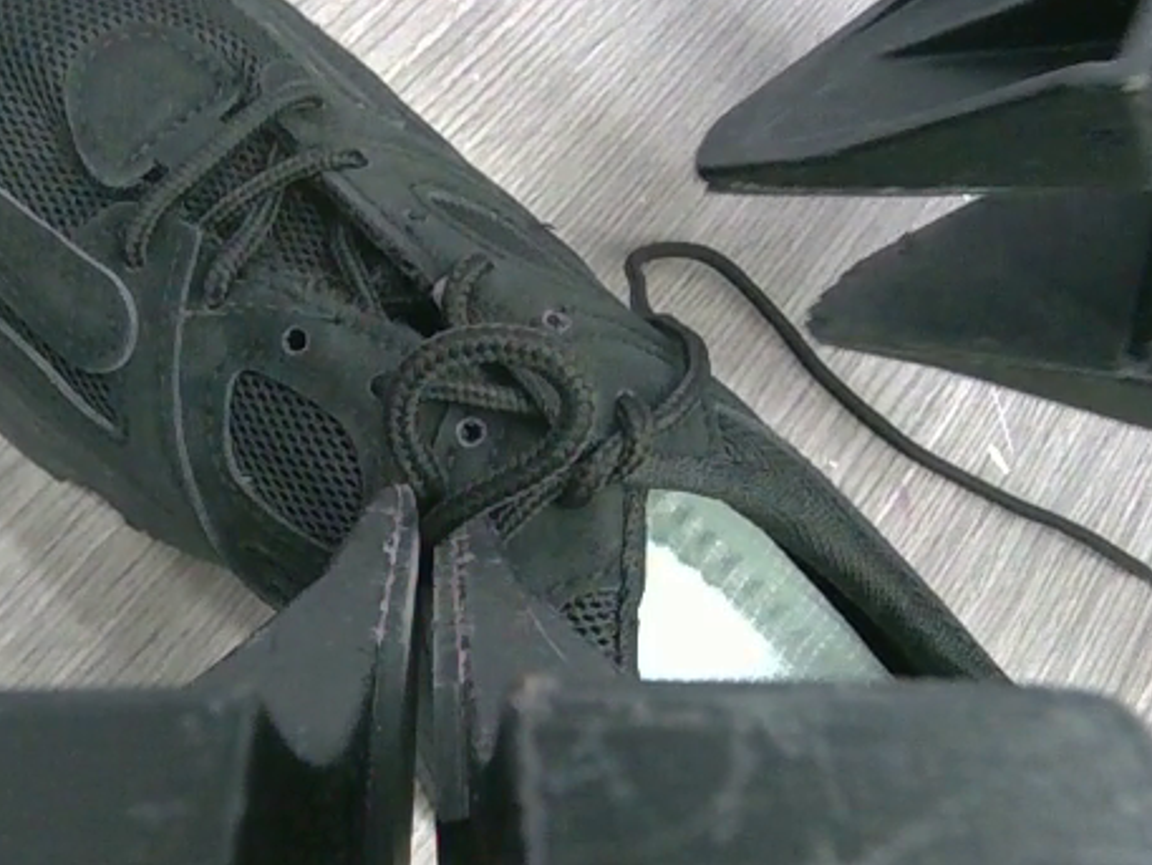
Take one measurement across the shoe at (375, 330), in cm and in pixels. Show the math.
Real size: about 8.0 cm
Edge pixels: (193, 554), (494, 184)
Size in the image = sqrt((494 - 193)^2 + (554 - 184)^2) = 477 px
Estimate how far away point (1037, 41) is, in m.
0.163
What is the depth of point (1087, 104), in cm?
13.9
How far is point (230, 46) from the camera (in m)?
0.184
